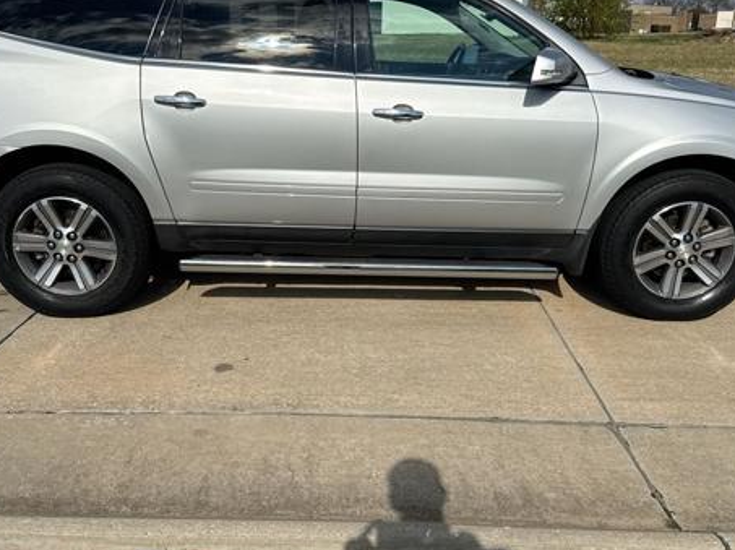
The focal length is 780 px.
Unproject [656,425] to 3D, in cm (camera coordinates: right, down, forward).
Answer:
(123, 65, 338)

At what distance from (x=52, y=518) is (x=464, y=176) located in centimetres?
254

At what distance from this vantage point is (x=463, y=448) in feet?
10.3

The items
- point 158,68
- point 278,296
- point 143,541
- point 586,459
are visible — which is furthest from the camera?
point 278,296

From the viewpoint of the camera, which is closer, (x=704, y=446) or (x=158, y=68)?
(x=704, y=446)

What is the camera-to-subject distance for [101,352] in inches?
155

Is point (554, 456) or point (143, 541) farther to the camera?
point (554, 456)

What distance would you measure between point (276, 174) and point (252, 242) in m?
0.43

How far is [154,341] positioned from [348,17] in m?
1.97

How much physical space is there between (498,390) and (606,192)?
1.27 m

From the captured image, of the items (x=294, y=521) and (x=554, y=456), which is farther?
(x=554, y=456)

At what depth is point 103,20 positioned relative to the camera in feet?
13.3

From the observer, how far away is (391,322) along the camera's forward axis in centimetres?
439

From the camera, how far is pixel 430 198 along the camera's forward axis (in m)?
4.12

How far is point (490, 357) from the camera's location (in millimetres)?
3998

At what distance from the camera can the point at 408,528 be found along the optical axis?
8.56ft

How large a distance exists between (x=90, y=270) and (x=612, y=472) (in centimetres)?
289

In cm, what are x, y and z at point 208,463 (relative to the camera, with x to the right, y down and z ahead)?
(-61, 73, 300)

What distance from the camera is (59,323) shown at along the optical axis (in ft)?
14.1

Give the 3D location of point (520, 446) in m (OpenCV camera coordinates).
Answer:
(0.62, 0.70, 3.18)

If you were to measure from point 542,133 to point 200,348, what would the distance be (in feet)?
6.80

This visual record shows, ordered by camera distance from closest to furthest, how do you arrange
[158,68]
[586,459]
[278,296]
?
1. [586,459]
2. [158,68]
3. [278,296]

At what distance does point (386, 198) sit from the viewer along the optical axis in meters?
4.12
